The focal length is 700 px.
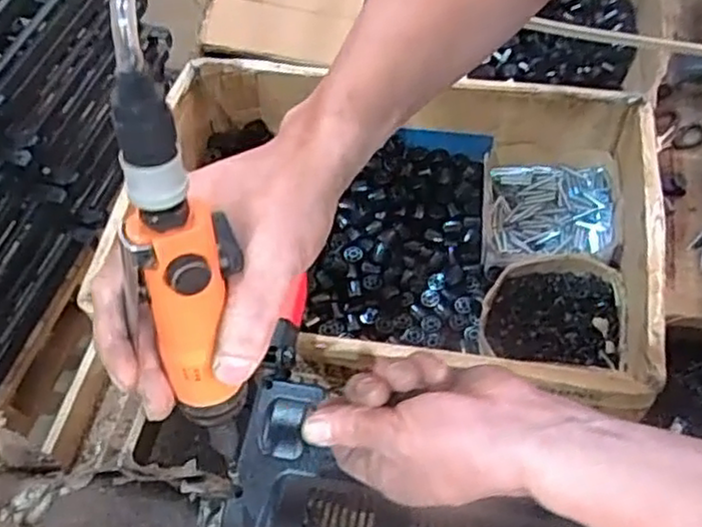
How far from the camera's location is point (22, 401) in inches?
58.55

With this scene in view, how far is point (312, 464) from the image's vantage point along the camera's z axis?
492mm

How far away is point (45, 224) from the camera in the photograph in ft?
4.822

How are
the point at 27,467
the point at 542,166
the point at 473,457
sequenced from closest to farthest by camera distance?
the point at 473,457 < the point at 27,467 < the point at 542,166

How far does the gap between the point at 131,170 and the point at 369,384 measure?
21.4cm

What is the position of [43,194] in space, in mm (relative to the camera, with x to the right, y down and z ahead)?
(-629, -140, 1435)

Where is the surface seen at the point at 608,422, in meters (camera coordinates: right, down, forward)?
(0.142, 0.087, 0.386)

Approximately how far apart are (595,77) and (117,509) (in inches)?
30.88

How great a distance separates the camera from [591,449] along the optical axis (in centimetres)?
37.8

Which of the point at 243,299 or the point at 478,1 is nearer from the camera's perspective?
the point at 243,299

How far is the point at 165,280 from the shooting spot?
0.309 m

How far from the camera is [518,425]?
1.272 feet

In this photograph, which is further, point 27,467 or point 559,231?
point 559,231

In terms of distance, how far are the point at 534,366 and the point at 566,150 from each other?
0.338 m

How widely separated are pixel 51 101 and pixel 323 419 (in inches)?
52.35

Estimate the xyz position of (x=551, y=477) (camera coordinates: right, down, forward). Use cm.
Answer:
(10.7, 11.5, 37.7)

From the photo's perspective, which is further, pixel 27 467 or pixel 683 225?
pixel 683 225

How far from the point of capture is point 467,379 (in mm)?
432

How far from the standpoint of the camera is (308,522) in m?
0.464

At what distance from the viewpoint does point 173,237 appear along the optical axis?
0.299 meters

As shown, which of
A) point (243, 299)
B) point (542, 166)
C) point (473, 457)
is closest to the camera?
point (243, 299)

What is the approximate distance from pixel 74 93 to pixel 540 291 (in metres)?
1.214

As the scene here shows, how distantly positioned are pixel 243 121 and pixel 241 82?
0.227 feet
